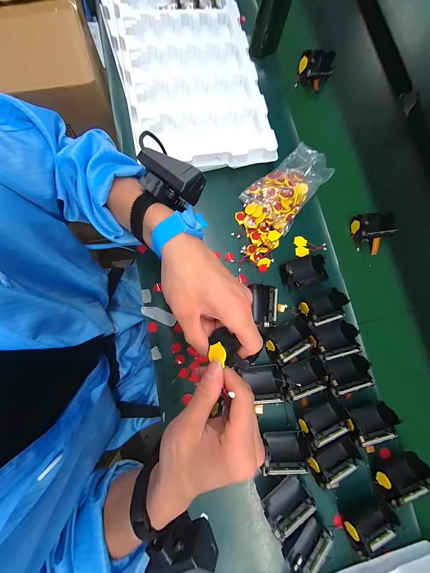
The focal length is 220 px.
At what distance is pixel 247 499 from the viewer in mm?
333

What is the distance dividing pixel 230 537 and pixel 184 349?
0.286 meters

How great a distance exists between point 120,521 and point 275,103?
729 mm

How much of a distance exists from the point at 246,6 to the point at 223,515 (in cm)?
98.9

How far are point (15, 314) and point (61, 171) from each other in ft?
0.495

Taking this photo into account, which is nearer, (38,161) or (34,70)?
(38,161)

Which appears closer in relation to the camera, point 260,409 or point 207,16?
point 260,409

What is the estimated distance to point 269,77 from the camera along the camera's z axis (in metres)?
0.464

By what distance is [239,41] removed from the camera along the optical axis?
0.419 m

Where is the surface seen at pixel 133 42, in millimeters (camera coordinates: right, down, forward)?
(-153, -458, 405)

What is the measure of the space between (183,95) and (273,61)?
23.2cm

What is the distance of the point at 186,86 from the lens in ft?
1.304

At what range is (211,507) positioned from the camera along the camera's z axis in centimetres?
33.4

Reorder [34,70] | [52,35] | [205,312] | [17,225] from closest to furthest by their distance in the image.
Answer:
1. [205,312]
2. [17,225]
3. [52,35]
4. [34,70]

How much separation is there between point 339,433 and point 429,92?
1.105 m

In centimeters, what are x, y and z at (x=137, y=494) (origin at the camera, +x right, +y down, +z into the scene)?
(-7.6, 20.5, 21.4)

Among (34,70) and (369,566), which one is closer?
(369,566)

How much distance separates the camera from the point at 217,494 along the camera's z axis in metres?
0.338

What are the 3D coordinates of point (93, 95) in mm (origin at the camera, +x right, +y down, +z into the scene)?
(-215, -340, 384)

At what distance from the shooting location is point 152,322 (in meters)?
0.366

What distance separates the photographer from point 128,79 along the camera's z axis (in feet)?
1.283

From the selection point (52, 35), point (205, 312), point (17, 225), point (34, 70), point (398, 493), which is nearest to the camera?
point (205, 312)

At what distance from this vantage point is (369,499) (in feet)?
1.085
